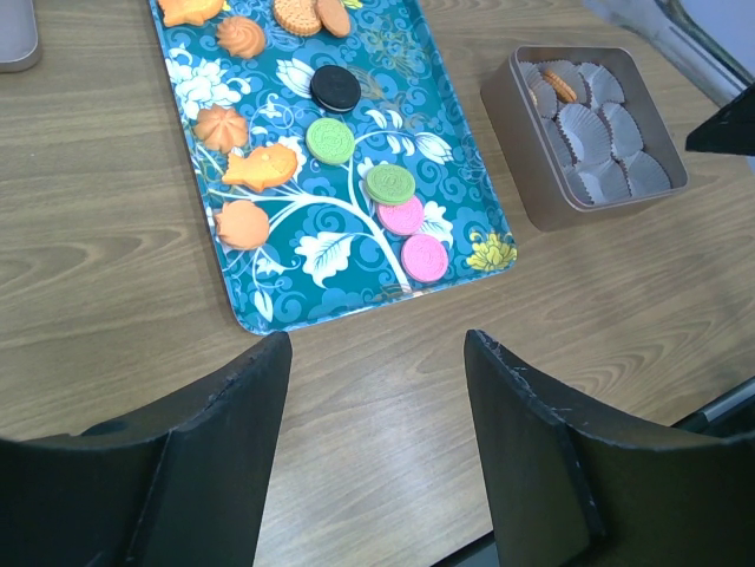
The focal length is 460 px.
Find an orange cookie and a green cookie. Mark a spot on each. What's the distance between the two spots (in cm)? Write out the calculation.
Orange cookie: at (268, 165), depth ≈ 37.1 cm
Green cookie: at (328, 136), depth ≈ 40.6 cm
Gap in the image plane ≈ 5.7 cm
Depth gap = 40.6 - 37.1 = 3.5 cm
Distance = √(gap in the image plane² + depth gap²) = √(5.7² + 3.5²) = 6.7 cm
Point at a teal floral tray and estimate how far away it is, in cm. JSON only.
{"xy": [328, 265], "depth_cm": 37.9}
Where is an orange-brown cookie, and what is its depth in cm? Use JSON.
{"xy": [339, 28], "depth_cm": 43.6}
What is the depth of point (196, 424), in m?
0.077
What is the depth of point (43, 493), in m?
0.047
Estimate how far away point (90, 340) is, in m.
0.307
